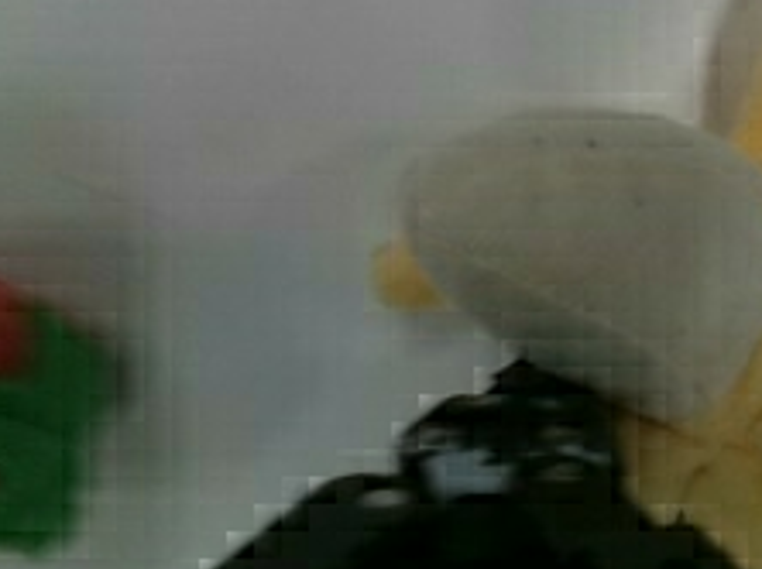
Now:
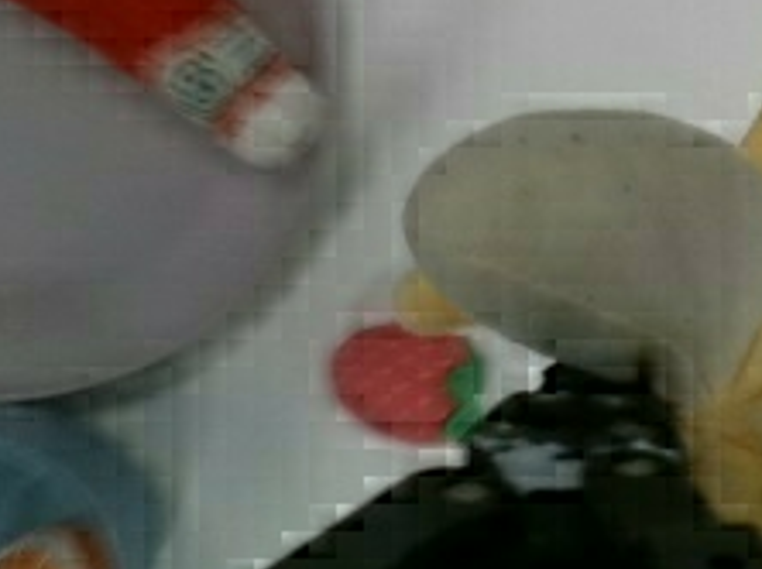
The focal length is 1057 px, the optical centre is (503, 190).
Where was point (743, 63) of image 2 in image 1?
out of view
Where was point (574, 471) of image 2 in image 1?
on the gripper
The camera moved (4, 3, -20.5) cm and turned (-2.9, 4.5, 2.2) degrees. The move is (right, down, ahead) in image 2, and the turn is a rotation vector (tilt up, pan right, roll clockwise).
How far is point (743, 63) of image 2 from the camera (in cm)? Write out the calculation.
Same point in image 1: out of view, so can't triangulate
Estimated depth ≈ 37.7 cm
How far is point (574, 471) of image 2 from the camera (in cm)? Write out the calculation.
Same point in image 1: it moves with the camera, so can't triangulate
Estimated depth ≈ 11.5 cm
